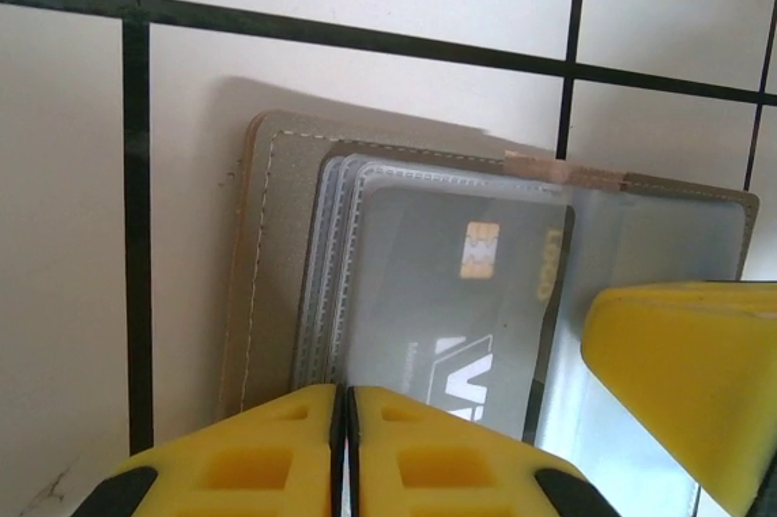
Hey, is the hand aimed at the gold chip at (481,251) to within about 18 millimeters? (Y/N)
N.
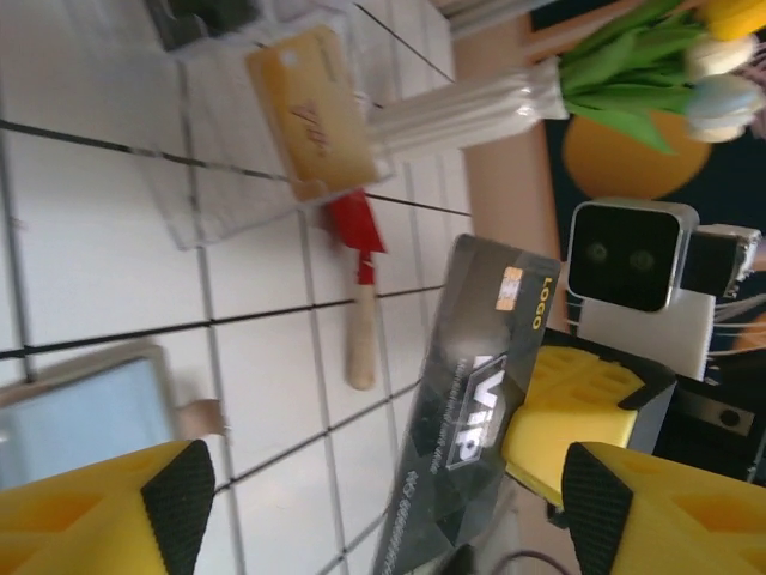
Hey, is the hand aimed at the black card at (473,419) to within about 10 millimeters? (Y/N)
N.
